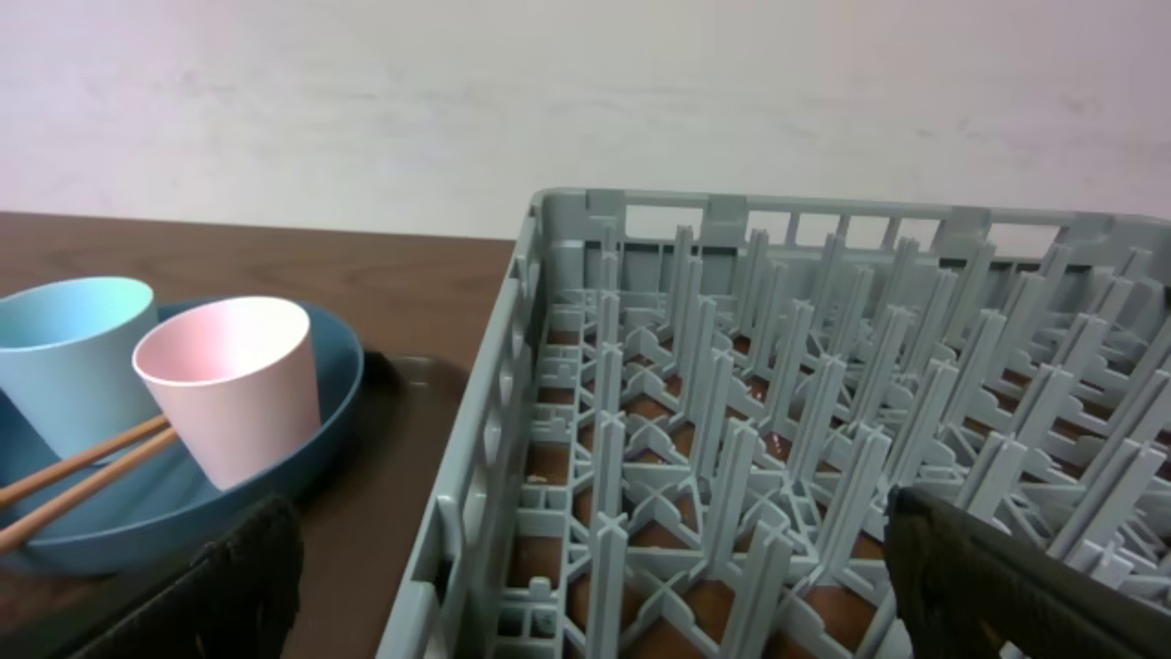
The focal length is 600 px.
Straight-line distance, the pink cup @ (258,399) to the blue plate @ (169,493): 9.7 centimeters.
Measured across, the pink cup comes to 7.2 centimeters.
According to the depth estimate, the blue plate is 30.7 centimeters from the camera.
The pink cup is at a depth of 26.6 centimeters.
